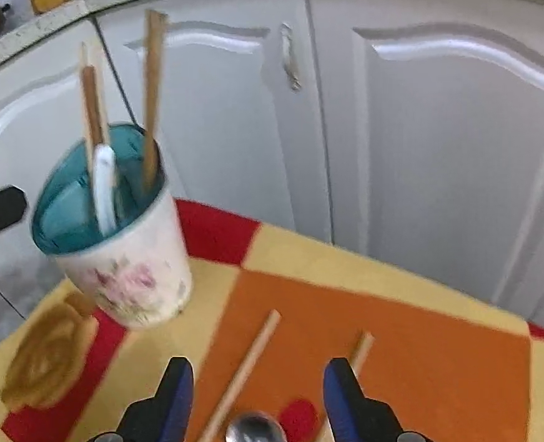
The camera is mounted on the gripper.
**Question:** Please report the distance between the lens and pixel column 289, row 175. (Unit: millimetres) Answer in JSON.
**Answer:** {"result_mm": 721}

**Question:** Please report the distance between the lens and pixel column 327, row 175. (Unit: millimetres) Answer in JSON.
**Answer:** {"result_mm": 675}

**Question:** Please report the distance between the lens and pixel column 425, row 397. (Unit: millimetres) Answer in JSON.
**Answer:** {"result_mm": 235}

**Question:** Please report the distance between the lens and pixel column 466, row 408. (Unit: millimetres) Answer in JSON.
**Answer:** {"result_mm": 222}

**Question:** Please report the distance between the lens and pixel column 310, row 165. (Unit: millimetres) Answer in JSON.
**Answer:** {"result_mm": 679}

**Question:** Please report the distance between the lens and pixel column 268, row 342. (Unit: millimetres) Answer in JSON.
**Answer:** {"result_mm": 291}

